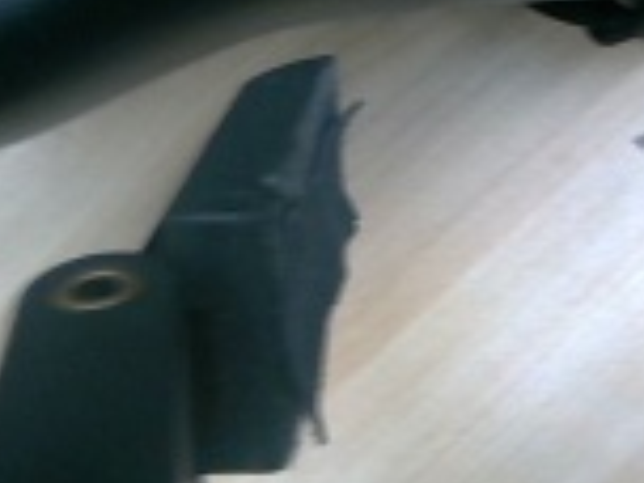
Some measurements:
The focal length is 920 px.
<question>Looking at this photo, what's the depth of point (468, 417)? Round it.</question>
<answer>22 cm</answer>
<question>Who's farther from the camera here, point (497, 52) or point (78, 336)?</question>
<answer>point (497, 52)</answer>
<question>Estimate the distance from the camera to point (324, 451). Round it.</question>
<answer>22 cm</answer>
